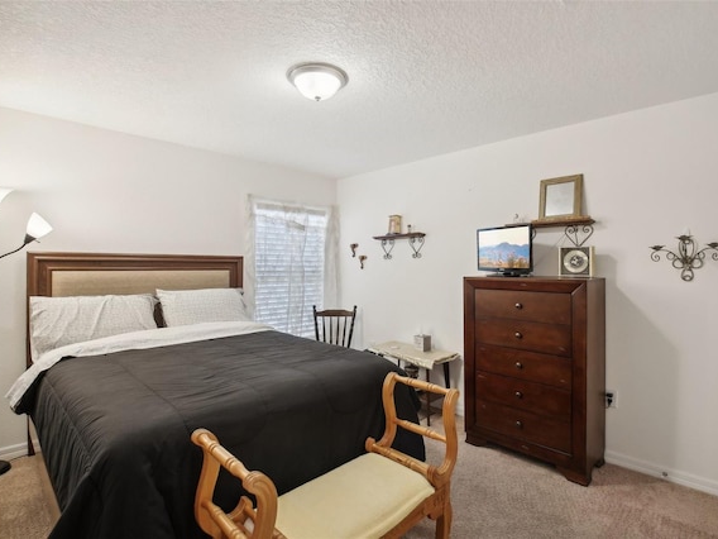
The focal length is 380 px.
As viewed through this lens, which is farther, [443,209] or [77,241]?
[443,209]

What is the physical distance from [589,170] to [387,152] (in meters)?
1.67

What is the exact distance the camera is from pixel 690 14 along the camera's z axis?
5.09 ft

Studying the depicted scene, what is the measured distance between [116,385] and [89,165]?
2.07 meters

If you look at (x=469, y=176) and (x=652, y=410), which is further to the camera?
(x=469, y=176)

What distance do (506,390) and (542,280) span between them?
819 mm

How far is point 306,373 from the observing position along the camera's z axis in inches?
73.0

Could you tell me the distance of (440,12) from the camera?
1.57 m

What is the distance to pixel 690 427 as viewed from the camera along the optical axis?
7.53 ft

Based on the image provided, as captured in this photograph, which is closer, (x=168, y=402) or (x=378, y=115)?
(x=168, y=402)

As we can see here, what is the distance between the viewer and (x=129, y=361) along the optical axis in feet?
7.06

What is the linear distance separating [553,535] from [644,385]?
1.24 m

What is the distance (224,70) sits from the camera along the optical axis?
2.07 meters

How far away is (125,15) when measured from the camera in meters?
1.63

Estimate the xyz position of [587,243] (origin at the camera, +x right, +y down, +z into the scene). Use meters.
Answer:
(1.66, -0.19, 2.70)

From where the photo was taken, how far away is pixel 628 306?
2.51 meters

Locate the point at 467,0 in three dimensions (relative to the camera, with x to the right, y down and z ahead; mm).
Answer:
(435, -1078, 1502)

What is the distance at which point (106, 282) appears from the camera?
2.98 metres

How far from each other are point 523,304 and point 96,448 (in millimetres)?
2380

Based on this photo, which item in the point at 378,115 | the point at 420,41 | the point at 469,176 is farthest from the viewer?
the point at 469,176

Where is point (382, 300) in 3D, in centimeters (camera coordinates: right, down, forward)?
(26, 34, 415)

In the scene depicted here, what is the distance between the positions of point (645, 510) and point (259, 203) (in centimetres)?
383

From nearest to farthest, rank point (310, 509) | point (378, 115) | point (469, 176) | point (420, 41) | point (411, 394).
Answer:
point (310, 509), point (420, 41), point (411, 394), point (378, 115), point (469, 176)
